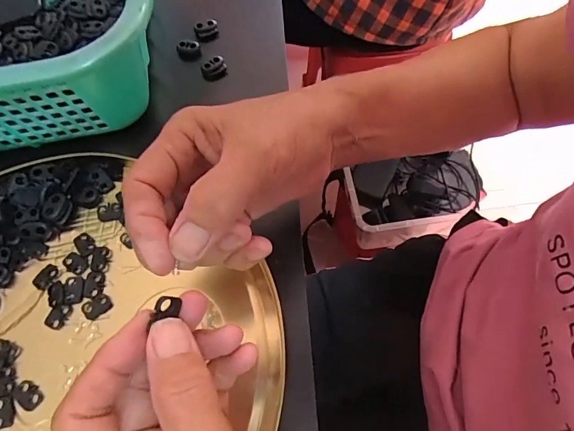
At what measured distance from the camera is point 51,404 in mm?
247

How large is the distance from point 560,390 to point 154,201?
22.2cm

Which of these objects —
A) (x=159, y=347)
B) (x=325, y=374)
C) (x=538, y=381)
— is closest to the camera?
(x=159, y=347)

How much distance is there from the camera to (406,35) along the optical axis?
719 millimetres

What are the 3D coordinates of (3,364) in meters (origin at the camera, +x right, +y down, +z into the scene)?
(-0.180, 0.095, 0.254)

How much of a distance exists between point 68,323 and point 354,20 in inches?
25.47

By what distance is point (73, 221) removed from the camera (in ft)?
0.98

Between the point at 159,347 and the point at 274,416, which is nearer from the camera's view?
the point at 159,347

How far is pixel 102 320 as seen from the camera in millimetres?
267

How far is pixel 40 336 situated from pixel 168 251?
15.8cm

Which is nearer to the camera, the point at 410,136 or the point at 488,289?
the point at 410,136

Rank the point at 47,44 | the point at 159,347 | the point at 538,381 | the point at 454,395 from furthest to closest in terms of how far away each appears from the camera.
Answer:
the point at 47,44, the point at 454,395, the point at 538,381, the point at 159,347

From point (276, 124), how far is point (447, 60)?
6.71 inches

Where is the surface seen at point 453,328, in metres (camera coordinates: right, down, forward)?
(0.134, 0.091, 0.324)

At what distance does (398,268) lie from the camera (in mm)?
450

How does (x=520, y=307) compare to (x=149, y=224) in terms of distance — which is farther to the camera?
(x=520, y=307)

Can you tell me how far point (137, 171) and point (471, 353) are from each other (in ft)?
0.88

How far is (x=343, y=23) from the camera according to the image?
71.6cm

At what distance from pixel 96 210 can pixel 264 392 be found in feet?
0.59

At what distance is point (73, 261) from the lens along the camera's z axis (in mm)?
284

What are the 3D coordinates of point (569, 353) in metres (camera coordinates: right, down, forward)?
(0.143, 0.070, 0.203)

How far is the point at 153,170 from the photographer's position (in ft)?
0.61

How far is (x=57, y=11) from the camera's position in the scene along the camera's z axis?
380mm
